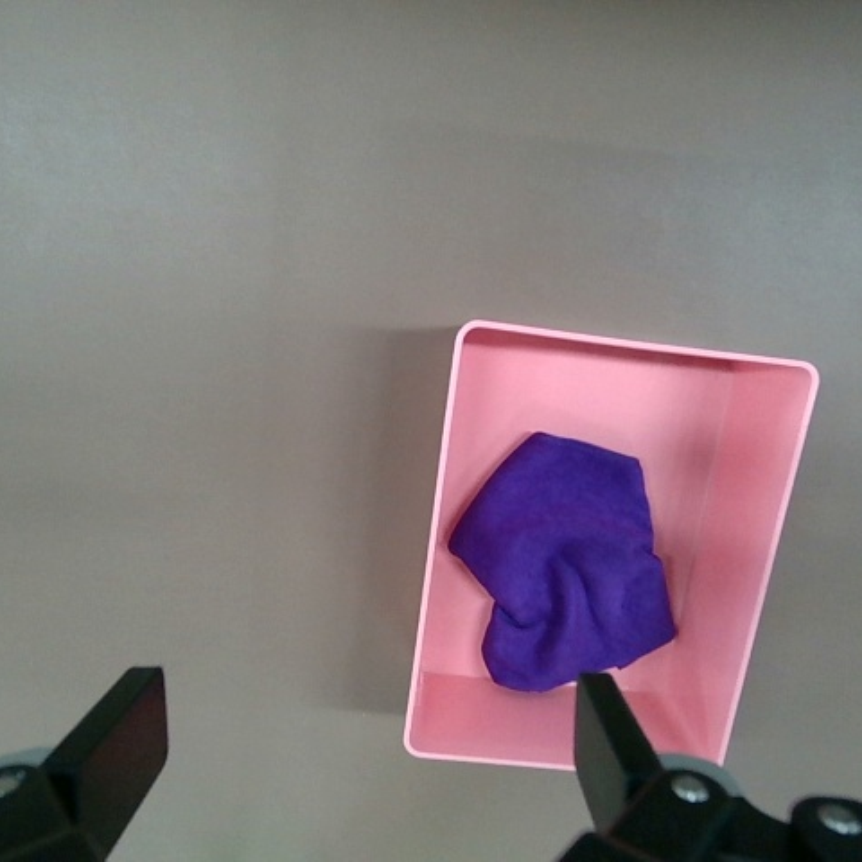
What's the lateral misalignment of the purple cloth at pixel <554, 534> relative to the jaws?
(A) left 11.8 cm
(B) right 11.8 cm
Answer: B
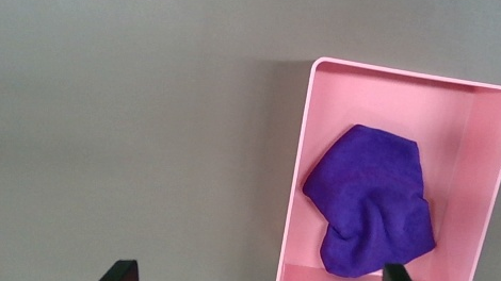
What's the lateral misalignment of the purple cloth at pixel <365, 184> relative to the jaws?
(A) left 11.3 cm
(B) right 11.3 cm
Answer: B
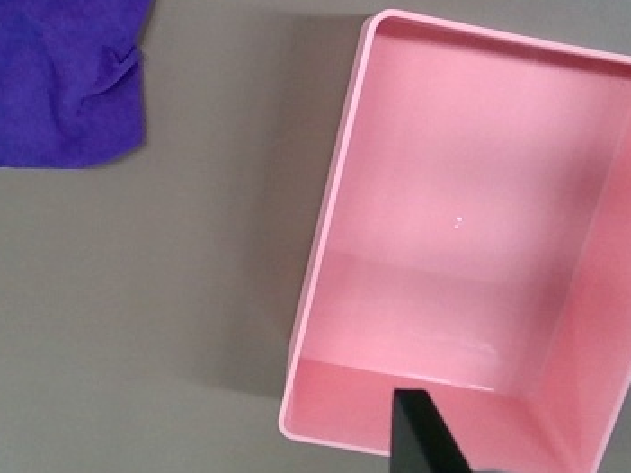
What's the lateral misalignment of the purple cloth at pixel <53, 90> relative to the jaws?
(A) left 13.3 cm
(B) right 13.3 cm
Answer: A
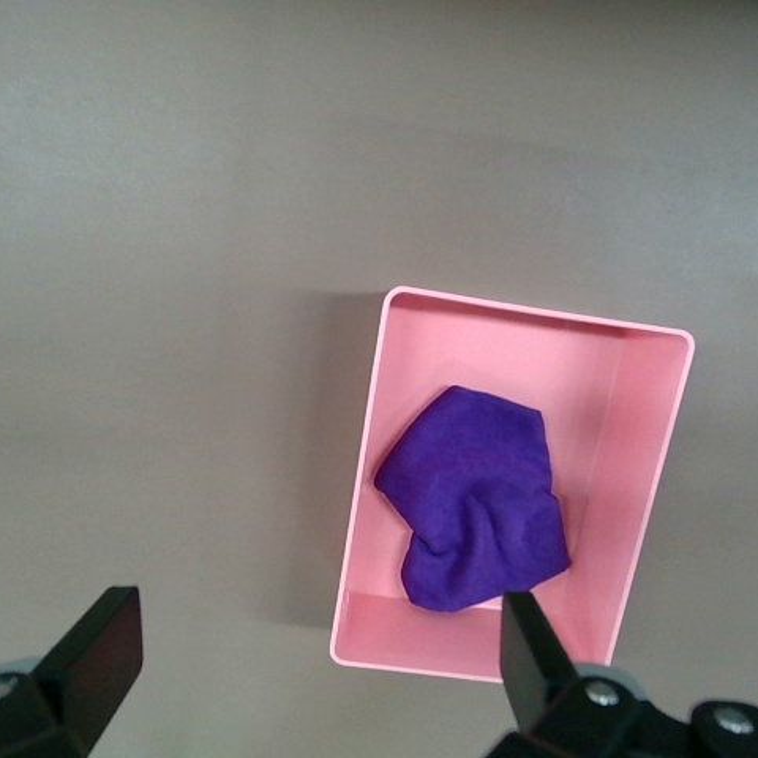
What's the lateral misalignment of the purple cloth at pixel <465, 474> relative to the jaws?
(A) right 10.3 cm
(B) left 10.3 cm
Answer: A
